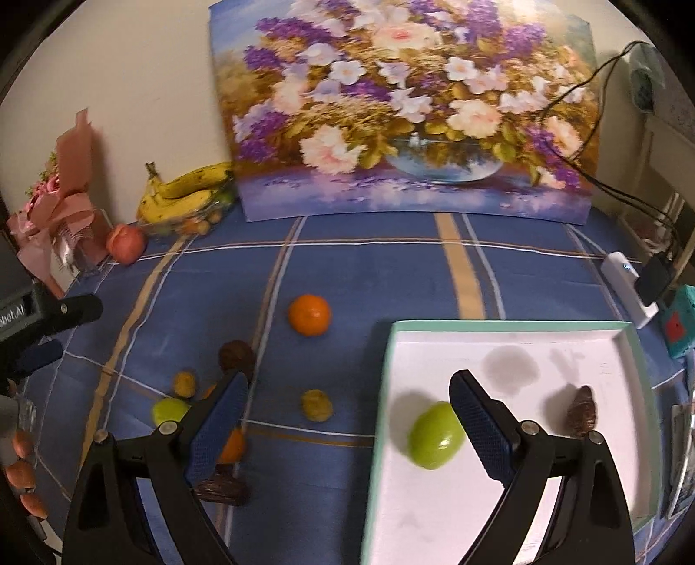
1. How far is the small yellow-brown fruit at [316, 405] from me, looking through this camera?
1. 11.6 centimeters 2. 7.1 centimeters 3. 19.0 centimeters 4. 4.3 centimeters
3. 19.0 centimeters
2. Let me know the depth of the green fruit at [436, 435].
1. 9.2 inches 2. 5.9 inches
2. 5.9 inches
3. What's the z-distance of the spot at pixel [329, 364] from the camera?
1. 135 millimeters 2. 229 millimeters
2. 229 millimeters
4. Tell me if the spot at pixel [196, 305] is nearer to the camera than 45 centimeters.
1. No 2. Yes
2. Yes
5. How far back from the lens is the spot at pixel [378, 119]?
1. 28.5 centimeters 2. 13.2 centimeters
1. 28.5 centimeters
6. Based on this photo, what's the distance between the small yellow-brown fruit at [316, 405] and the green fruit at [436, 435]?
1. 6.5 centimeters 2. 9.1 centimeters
2. 9.1 centimeters
